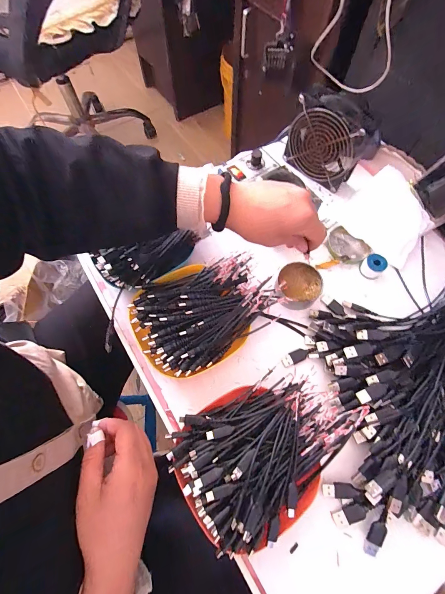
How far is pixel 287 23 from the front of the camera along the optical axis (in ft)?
1.887

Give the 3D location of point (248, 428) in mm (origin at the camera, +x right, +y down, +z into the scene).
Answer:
(28, 136, 295)

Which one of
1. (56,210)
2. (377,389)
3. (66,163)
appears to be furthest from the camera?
(377,389)

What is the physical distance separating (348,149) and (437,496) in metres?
0.455

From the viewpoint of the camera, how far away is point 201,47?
3.127ft

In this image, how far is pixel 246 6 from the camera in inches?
26.59

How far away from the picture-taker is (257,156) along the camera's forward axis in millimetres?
438

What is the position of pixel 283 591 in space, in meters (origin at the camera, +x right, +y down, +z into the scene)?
(0.061, 0.295, 0.284)

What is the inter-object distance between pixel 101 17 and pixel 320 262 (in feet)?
3.114

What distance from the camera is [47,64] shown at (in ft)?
2.523

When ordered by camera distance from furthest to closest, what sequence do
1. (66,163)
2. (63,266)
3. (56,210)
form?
(63,266), (56,210), (66,163)

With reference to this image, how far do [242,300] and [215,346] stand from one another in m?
0.066

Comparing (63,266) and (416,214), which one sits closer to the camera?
(416,214)

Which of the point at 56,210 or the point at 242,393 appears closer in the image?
the point at 56,210

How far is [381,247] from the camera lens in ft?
1.433

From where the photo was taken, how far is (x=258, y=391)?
0.327 m

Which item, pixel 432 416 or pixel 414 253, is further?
pixel 414 253

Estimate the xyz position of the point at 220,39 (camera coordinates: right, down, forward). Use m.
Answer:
(-0.006, -0.835, 0.918)

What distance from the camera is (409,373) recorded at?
1.085 feet

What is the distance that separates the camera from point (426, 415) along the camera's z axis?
1.033ft

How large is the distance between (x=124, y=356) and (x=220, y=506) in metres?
0.518

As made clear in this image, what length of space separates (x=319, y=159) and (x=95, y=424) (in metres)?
0.497

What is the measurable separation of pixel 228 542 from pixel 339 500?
0.133 meters
